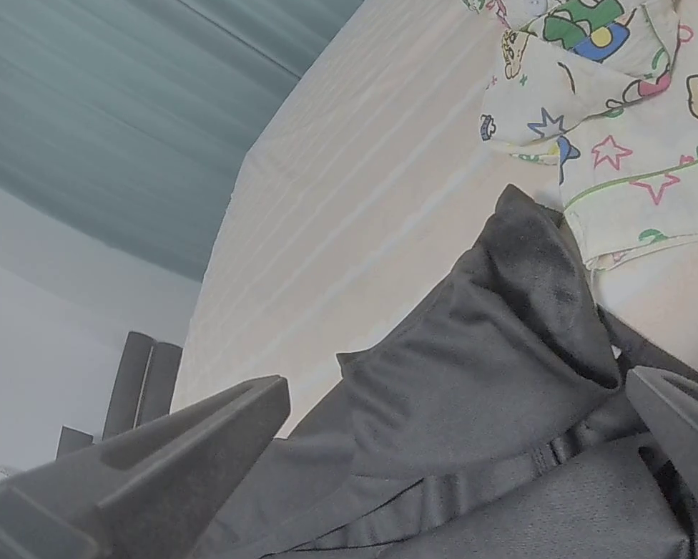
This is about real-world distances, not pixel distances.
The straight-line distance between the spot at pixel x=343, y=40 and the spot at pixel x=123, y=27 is 113.8 cm.
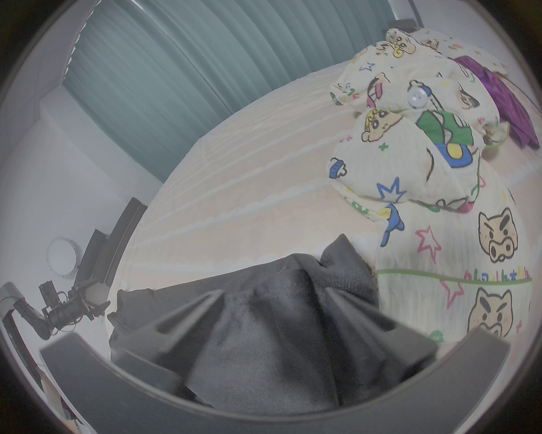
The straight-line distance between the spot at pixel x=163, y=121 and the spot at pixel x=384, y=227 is 208.2 cm.
